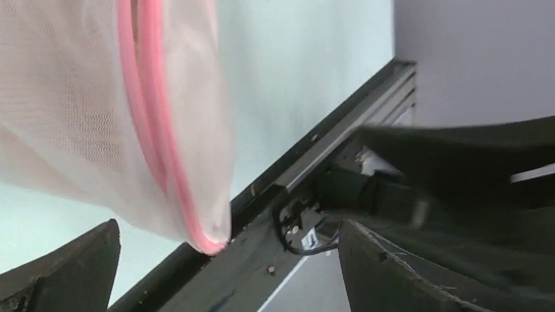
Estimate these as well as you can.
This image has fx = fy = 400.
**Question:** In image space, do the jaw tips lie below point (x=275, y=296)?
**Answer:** No.

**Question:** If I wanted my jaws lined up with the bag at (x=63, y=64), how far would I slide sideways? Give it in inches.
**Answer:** It comes to 3 in left.

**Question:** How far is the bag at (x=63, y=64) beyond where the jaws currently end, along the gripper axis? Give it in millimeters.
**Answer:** Still 61 mm.

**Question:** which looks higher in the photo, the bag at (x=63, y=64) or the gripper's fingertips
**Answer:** In the photo, the bag at (x=63, y=64) appears higher than the gripper's fingertips.

